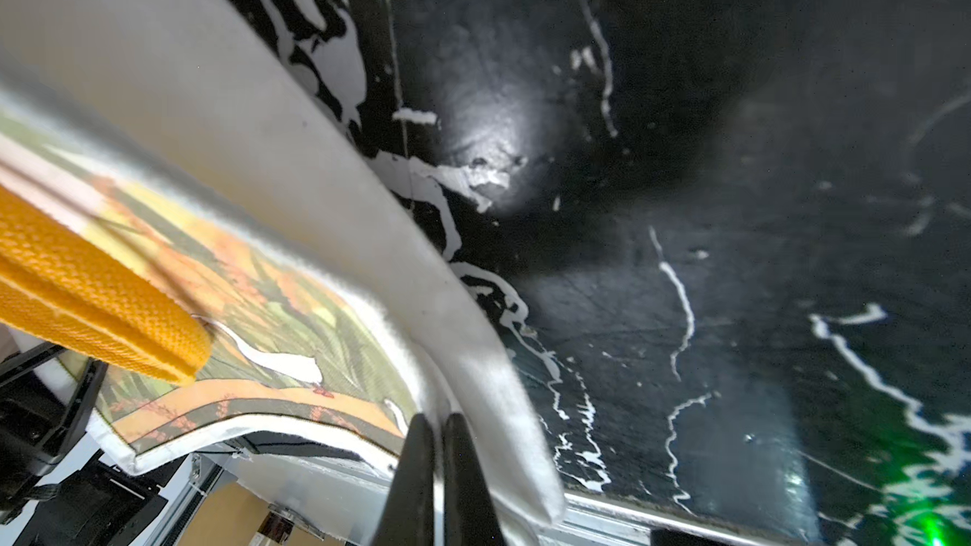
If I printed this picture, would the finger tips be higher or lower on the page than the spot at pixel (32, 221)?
lower
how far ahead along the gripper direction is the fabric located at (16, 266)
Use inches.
1.1 in
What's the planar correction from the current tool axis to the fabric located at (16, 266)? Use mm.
127 mm left, then 29 mm up
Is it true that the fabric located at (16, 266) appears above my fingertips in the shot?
yes
